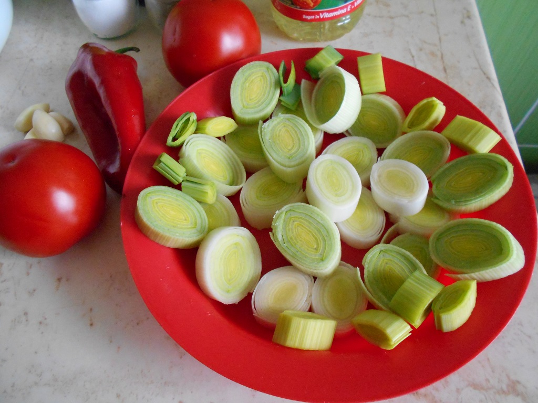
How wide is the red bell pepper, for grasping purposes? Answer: 4.6 cm
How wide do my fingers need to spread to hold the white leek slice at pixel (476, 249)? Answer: 3.5 cm
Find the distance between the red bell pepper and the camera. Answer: 43.7 cm
